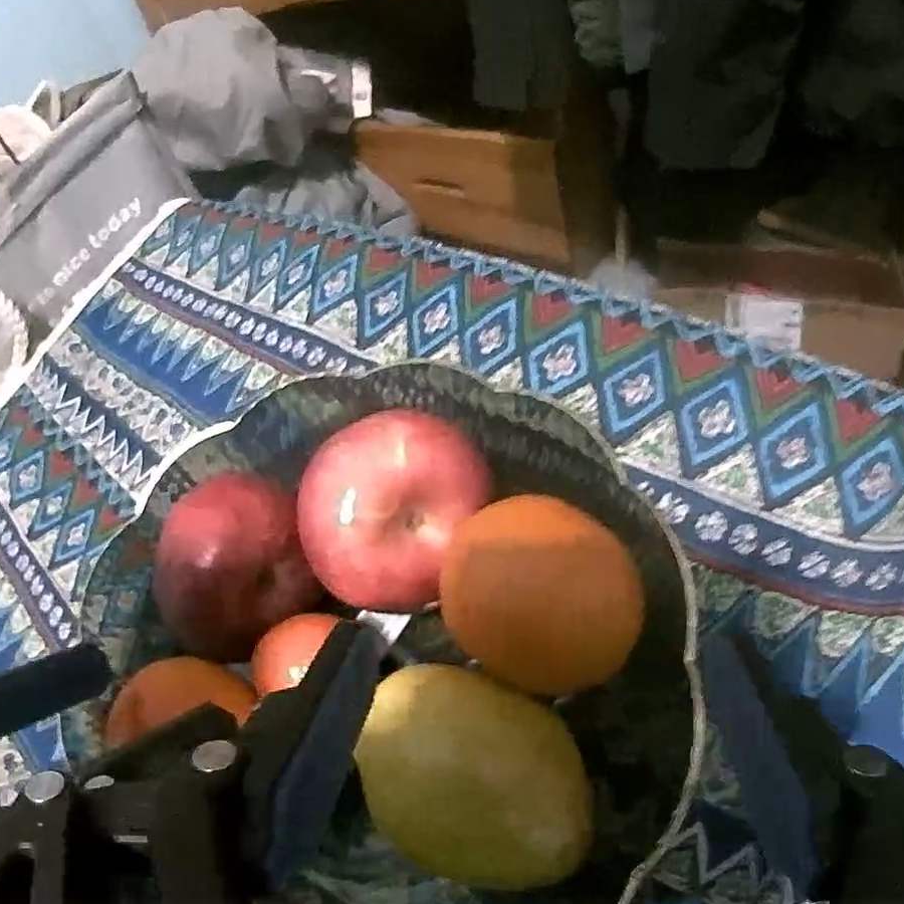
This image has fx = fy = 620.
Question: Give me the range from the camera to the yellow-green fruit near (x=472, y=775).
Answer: Its depth is about 151 millimeters.

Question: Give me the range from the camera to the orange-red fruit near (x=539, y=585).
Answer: Its depth is about 168 millimeters.

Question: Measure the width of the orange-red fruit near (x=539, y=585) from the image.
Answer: It measures about 60 millimeters.

